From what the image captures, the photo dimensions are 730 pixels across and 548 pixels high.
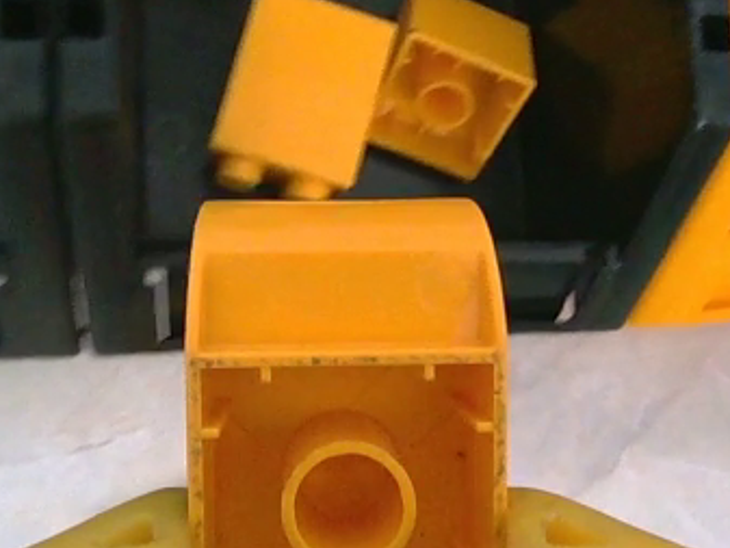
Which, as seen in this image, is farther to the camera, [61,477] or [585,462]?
[585,462]

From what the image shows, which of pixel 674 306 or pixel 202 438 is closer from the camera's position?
pixel 202 438

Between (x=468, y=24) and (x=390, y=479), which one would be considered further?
(x=468, y=24)

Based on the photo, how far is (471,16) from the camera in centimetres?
19.9

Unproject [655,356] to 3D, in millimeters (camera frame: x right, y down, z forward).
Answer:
(79, 22, 236)

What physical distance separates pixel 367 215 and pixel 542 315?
0.386 ft

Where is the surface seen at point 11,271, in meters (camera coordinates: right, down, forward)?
(-0.064, 0.000, 0.153)

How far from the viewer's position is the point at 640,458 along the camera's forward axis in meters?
0.235

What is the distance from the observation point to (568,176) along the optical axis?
20.1 cm

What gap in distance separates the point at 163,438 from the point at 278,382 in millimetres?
137

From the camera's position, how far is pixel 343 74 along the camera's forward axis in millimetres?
183

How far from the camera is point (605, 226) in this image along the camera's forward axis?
186 mm

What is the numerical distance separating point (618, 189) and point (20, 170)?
0.118m

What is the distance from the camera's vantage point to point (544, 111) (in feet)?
0.690

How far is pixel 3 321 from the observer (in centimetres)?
16.2

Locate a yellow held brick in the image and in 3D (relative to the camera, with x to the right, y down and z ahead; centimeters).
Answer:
(347, 349), at (-0.2, 0.7, 7.7)

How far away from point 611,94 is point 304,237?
12.1 cm

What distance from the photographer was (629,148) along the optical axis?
0.575 ft
